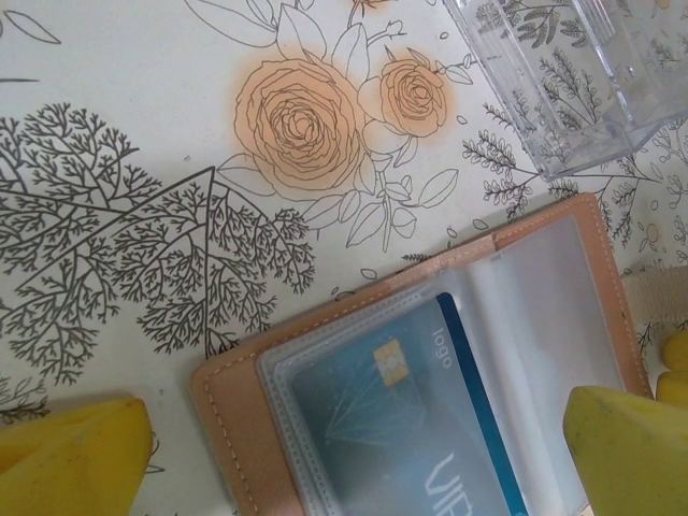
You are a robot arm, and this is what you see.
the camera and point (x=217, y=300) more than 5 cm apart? yes
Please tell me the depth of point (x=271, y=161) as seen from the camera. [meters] 0.114 m
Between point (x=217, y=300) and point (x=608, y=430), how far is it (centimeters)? 8.9 cm
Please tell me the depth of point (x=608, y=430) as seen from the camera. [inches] 3.1 in
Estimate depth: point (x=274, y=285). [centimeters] 11.2 cm
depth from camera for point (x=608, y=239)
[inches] 7.0 in
